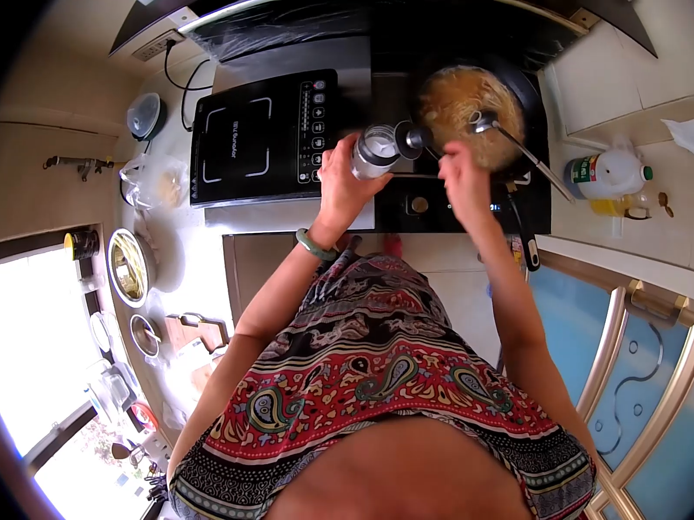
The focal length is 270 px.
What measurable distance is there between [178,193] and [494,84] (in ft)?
3.005

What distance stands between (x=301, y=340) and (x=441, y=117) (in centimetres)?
52.1

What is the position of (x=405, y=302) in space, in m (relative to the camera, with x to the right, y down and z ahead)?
(0.099, 0.074, 0.445)

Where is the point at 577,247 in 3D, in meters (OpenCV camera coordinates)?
(0.783, -0.036, 0.664)

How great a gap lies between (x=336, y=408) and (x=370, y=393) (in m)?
0.037

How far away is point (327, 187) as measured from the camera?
0.364 m

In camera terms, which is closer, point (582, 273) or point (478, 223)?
point (478, 223)

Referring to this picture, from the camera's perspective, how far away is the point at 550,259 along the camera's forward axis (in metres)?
0.808

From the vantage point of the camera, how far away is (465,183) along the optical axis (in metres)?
0.331

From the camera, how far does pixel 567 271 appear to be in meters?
0.799

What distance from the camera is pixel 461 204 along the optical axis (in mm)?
343

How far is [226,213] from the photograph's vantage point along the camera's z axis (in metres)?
0.573

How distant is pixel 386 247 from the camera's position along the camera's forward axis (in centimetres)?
136.1

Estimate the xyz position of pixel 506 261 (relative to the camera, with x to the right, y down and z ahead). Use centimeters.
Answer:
(23.5, 0.4, 34.5)

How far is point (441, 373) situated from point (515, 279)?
0.673ft

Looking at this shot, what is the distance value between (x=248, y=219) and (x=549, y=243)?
926mm

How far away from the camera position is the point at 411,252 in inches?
61.09

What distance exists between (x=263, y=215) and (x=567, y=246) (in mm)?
939

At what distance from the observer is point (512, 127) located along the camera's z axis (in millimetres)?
476
